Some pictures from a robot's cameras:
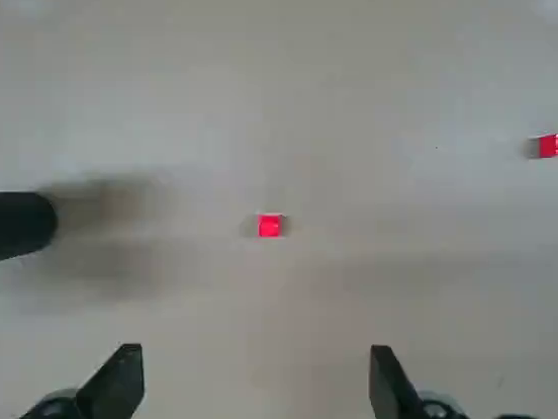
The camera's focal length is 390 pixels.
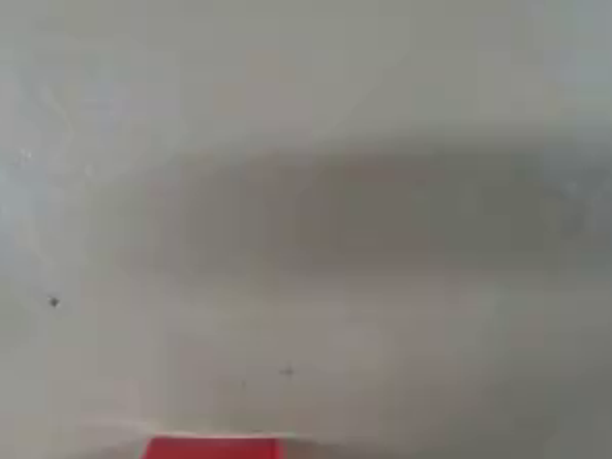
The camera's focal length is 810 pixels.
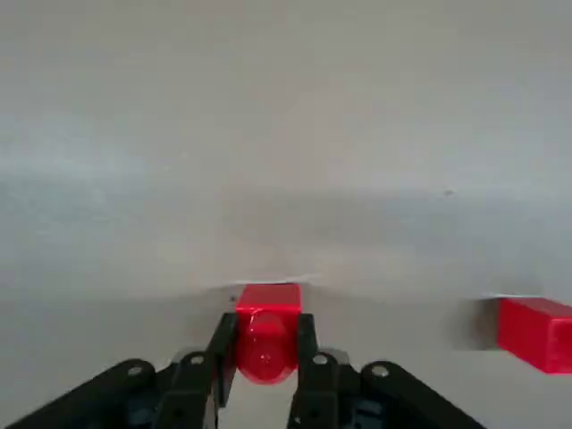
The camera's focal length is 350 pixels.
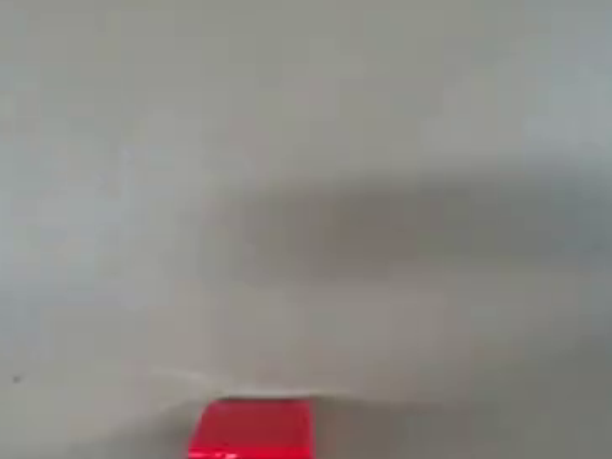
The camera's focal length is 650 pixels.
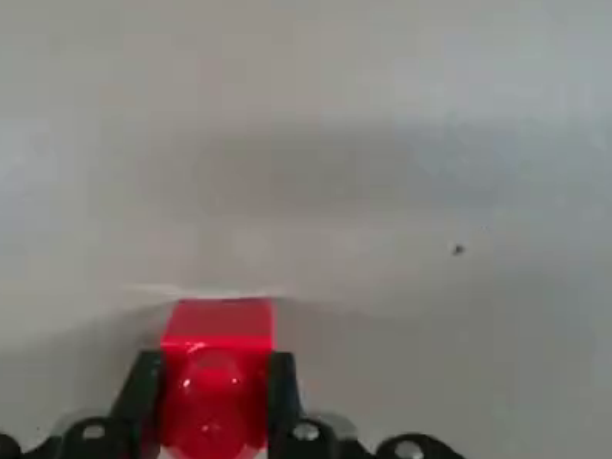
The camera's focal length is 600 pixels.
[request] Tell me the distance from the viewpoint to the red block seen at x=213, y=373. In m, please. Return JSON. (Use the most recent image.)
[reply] {"result_m": 0.149}
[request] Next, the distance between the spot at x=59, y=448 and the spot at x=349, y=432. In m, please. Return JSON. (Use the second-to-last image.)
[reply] {"result_m": 0.088}
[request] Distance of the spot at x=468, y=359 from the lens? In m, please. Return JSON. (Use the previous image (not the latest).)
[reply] {"result_m": 0.193}
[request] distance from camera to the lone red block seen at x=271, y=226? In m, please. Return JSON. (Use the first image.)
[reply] {"result_m": 0.585}
